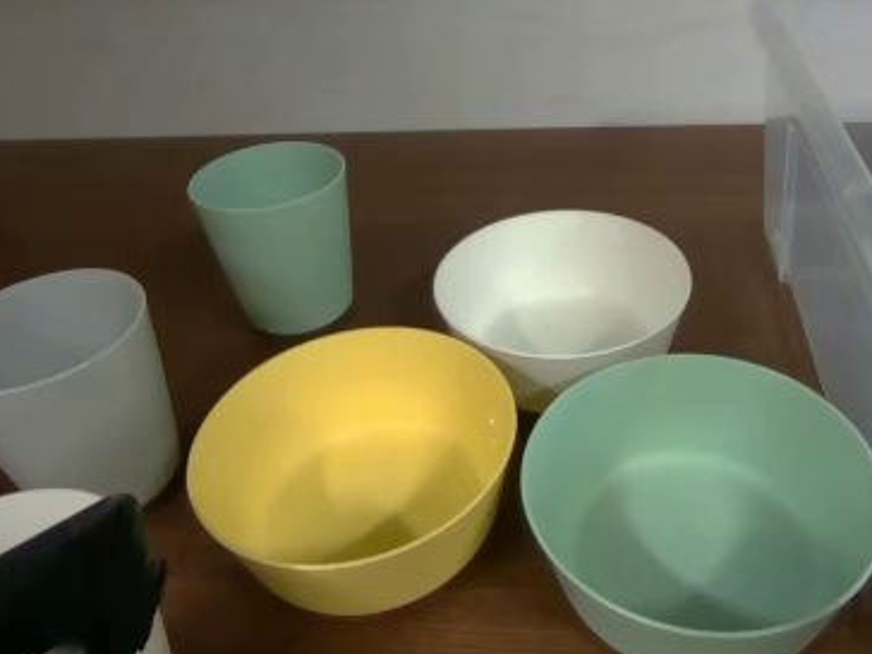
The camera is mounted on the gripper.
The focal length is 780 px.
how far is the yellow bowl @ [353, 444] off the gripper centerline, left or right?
7.3 centimetres to the left.
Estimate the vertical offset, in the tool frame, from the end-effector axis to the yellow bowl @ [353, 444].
You'd move 13.3 centimetres down.
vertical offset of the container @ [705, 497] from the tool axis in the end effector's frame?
Shift 14.7 centimetres down.
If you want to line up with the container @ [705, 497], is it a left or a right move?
Should be right.
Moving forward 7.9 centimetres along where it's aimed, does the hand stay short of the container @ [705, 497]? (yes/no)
Yes
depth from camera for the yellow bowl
Roughly 31.4 centimetres from the viewpoint.
